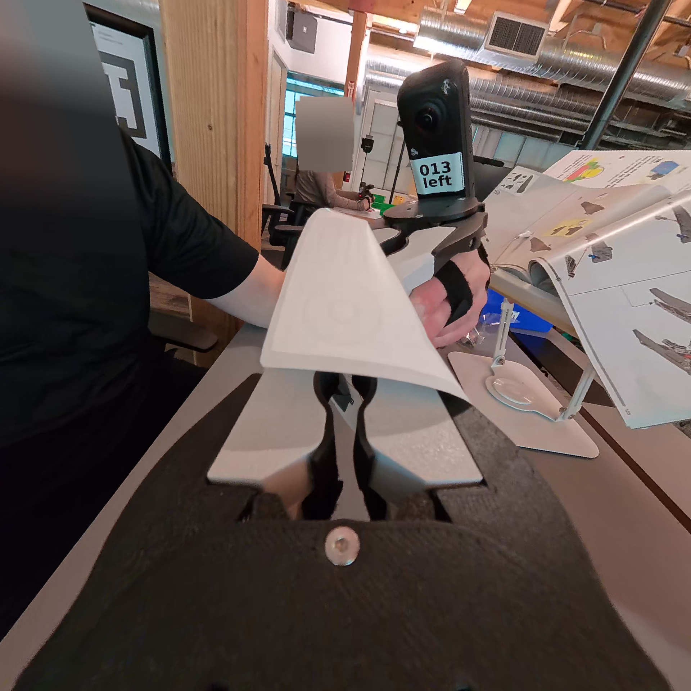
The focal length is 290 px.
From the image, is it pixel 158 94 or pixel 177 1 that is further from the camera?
pixel 158 94

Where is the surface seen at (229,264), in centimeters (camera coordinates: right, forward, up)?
(-17.6, 43.8, 12.2)

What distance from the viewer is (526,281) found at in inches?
15.62

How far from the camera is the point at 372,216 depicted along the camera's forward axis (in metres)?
2.199

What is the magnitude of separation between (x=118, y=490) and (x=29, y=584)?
20.9 centimetres

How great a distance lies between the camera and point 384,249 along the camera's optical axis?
19.7 centimetres

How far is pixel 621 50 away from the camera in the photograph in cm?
392.5

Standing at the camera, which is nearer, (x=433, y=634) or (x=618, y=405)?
(x=433, y=634)

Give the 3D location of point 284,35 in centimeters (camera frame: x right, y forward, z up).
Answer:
(-98.3, 470.0, 502.1)

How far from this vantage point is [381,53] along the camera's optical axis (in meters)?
4.935

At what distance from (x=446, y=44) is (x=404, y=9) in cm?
88.1

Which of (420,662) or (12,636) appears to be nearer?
(420,662)

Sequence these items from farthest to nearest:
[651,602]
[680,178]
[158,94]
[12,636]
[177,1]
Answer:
[158,94], [177,1], [680,178], [651,602], [12,636]

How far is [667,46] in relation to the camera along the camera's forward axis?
3856mm

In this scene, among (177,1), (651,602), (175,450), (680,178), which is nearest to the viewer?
(175,450)

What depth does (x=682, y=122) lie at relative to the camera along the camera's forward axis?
4.886 metres

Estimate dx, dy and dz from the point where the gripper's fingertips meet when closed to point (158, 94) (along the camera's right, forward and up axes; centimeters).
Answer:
(-47.2, 57.7, 61.7)

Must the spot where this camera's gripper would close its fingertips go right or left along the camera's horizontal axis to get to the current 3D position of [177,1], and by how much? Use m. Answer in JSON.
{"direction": "left", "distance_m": 0.338}

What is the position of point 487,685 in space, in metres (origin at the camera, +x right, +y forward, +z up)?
(0.018, 0.037, -0.043)

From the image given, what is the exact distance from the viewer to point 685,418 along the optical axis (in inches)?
9.66

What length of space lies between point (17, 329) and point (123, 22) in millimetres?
818

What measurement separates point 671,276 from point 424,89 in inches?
12.50

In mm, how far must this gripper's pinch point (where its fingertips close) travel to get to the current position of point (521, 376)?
499

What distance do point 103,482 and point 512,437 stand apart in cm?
52.6

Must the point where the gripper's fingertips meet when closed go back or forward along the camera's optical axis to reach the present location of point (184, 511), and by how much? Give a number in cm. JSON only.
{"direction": "back", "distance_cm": 9.5}

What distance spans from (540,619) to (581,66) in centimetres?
581.6

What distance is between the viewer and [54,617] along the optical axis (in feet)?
0.590
